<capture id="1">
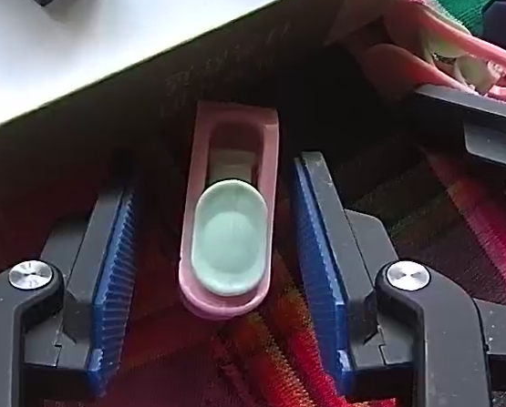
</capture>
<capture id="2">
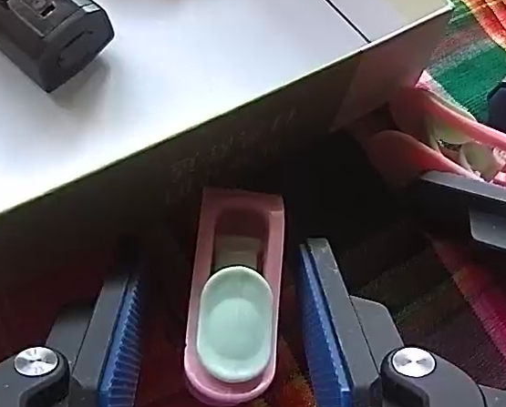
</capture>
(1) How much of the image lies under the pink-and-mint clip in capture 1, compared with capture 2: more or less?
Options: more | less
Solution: more
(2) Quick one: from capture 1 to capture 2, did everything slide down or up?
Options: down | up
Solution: down
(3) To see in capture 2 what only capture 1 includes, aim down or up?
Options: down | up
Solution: down
